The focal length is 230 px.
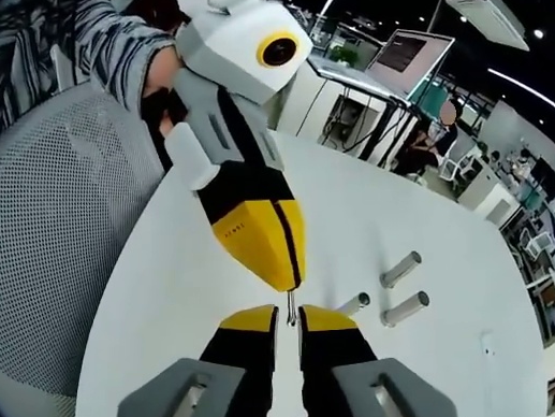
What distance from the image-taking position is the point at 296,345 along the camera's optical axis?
19.2cm

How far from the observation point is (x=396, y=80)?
0.502m

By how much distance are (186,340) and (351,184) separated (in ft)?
1.251

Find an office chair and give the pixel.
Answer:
(37, 243)

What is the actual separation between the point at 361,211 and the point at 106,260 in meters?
0.385

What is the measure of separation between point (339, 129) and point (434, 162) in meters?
1.191

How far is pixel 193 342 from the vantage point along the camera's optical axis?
0.166 metres

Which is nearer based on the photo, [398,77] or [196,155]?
[196,155]

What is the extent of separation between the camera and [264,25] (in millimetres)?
95

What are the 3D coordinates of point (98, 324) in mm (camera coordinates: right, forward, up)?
(-164, 139, -107)

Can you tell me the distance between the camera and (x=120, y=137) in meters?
0.215

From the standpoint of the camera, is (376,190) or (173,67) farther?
(376,190)

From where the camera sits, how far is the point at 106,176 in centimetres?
20.2

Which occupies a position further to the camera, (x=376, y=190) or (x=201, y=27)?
(x=376, y=190)

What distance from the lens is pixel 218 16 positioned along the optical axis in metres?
0.091

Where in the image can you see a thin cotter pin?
(291,307)

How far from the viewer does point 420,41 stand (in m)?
0.425

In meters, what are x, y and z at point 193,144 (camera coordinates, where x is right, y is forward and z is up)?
(-0.037, 0.094, 0.028)

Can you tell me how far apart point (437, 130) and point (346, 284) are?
2.389 metres
